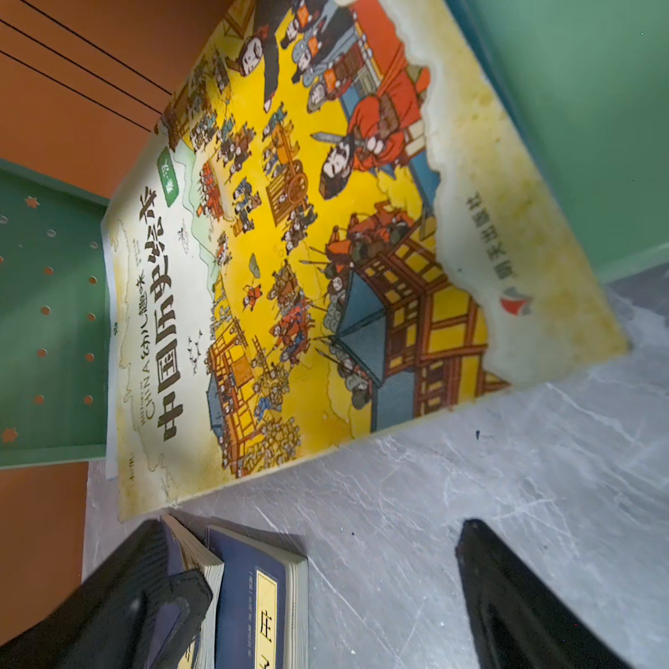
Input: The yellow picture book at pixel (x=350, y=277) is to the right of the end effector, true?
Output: Yes
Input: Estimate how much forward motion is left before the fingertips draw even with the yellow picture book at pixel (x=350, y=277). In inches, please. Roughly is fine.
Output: 2
